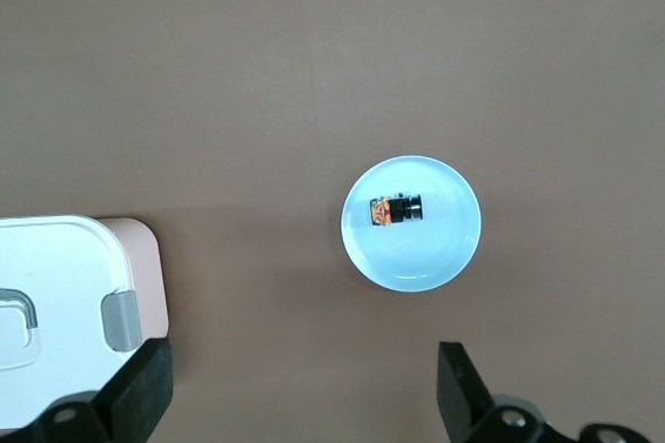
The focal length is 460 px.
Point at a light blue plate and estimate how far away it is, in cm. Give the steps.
Location: (410, 255)
Opposite edges: (341, 223), (481, 223)
Size in pixels = 481 - 341 = 140 px
Real size ≈ 18.5 cm
Distance = focal length · real size / size in pixels = 460 · 18.5 / 140 = 60.8 cm
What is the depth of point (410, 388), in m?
0.646
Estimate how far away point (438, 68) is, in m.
0.596
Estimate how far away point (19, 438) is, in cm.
10.5
